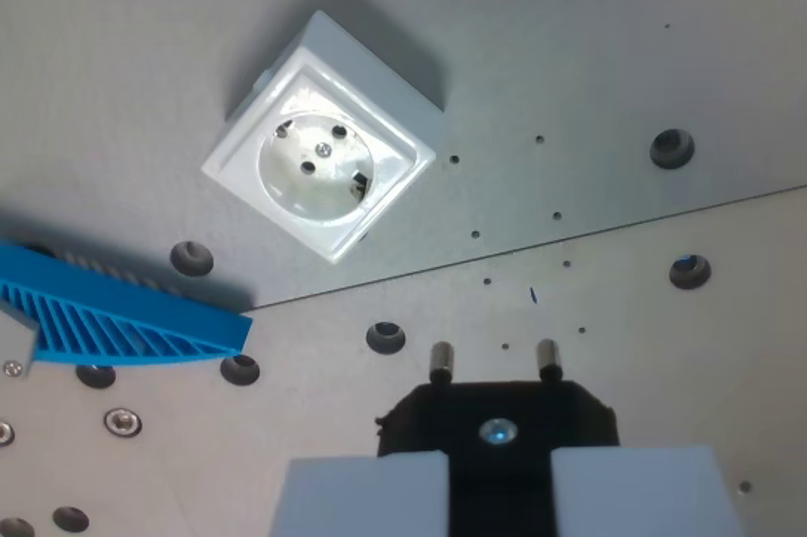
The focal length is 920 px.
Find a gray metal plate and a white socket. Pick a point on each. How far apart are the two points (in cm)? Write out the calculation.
Gray metal plate: pixel (591, 11), depth ≈ 34.8 cm
White socket: pixel (331, 134), depth ≈ 33.3 cm
Gap across the image ≈ 10.7 cm
Depth gap = 34.8 − 33.3 = 1.5 cm
Distance = √(gap across the image² + depth gap²) = √(10.7² + 1.5²) = 10.8 cm
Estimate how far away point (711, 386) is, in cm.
43.4
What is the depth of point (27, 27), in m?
0.347
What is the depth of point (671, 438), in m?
0.447
